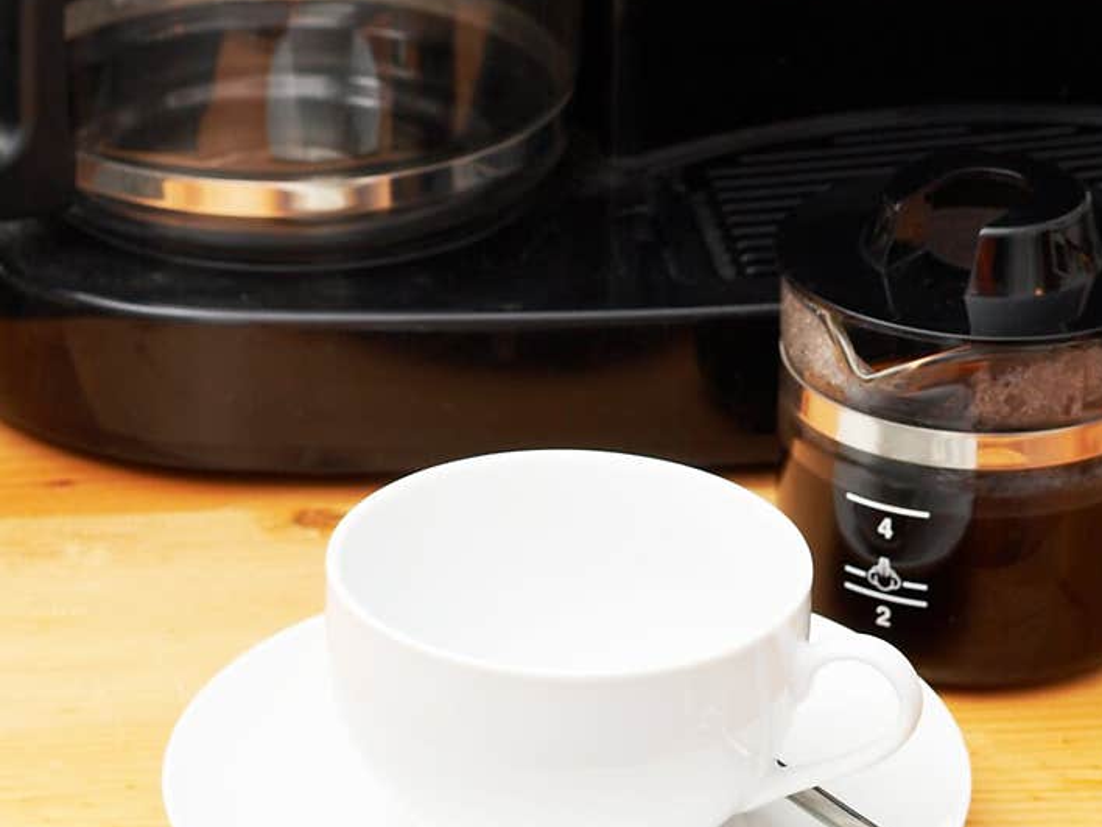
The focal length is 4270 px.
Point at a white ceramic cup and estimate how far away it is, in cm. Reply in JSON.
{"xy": [582, 658], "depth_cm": 81.7}
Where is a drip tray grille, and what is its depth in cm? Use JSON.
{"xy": [1085, 145], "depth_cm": 101.8}
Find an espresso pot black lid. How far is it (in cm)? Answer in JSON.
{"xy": [984, 253], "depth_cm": 84.1}
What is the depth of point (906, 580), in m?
0.86
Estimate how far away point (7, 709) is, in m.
0.86
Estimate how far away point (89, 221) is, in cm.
96.1
